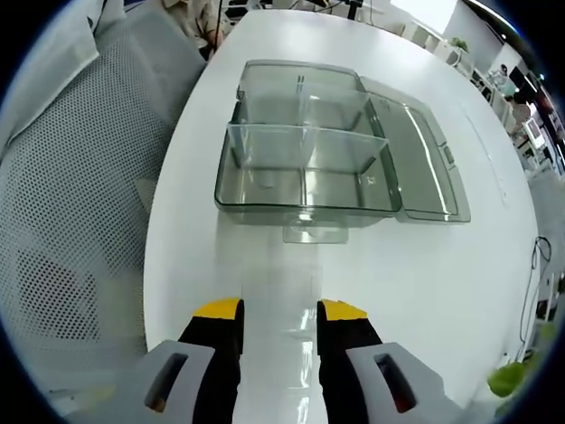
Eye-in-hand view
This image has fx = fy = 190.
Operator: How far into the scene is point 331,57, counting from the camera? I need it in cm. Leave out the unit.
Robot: 23.9
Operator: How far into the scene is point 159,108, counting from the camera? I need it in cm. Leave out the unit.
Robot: 17.4
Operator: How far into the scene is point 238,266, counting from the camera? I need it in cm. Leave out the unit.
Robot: 13.3
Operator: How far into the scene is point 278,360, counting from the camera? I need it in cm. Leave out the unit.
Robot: 11.1
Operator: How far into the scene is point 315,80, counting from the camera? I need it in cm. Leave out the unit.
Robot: 16.5
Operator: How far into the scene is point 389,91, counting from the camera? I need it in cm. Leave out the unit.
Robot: 16.6
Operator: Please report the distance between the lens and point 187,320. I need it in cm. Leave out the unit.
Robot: 11.6
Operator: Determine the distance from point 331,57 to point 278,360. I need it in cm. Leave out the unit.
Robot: 40.3
